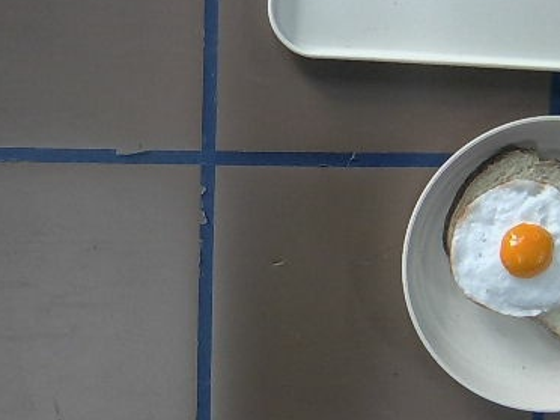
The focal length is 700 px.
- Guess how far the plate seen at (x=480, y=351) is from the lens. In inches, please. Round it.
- 20 inches
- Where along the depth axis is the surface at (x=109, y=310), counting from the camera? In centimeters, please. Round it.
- 48 centimeters
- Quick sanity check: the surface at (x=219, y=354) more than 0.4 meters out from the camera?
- Yes
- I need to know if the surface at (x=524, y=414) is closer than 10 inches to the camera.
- No
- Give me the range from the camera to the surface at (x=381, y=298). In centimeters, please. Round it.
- 50 centimeters
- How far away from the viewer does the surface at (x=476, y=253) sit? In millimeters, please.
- 477 millimeters
